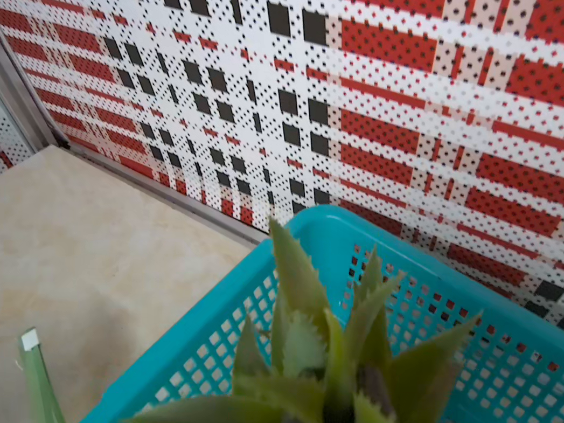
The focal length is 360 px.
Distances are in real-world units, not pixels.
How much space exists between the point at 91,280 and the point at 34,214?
143 mm

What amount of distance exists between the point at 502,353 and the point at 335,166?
0.656ft

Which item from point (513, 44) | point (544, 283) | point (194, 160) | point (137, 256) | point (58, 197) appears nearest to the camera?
point (513, 44)

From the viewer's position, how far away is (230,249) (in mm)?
434

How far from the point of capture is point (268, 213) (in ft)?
1.52

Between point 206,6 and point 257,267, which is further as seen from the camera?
point 206,6

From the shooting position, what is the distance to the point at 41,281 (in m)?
0.43

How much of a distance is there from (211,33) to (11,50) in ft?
1.21

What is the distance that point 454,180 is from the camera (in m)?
0.27

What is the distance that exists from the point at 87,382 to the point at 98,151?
0.36 m

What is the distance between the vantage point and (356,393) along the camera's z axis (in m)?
0.08

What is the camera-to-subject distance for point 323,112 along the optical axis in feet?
1.01

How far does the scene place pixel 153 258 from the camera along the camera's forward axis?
1.426 feet

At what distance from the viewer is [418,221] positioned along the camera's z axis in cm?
32.5

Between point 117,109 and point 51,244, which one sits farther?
point 117,109

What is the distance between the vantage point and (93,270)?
1.416 ft

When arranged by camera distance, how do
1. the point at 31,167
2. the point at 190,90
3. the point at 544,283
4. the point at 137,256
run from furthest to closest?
the point at 31,167 > the point at 137,256 > the point at 190,90 > the point at 544,283

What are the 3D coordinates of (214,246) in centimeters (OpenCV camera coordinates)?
(-7.4, 3.7, 44.0)

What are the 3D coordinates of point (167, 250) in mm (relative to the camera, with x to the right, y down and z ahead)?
(-126, 41, 441)

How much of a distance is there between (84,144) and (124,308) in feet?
1.06

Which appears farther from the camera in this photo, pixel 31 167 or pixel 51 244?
pixel 31 167

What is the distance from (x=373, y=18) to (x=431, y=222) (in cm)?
17.5

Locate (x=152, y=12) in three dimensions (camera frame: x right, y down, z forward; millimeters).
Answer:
(-117, -173, 349)
